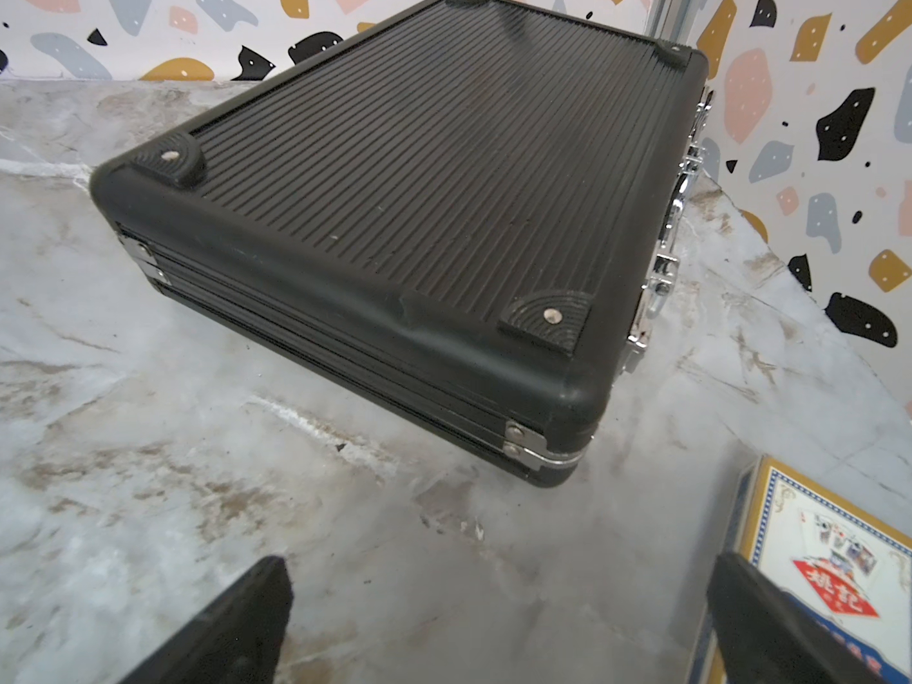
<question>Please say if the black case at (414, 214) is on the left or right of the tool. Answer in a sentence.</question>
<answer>That's left.</answer>
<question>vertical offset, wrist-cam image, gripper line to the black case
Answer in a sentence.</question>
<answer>Offset is 5.2 cm up.</answer>
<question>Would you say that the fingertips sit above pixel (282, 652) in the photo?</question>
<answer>Yes.</answer>
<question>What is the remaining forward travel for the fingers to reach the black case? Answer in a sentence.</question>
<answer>That'd be 9.9 cm.</answer>
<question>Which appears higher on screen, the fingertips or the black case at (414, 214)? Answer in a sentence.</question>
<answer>In the picture, the black case at (414, 214) appears higher than the fingertips.</answer>
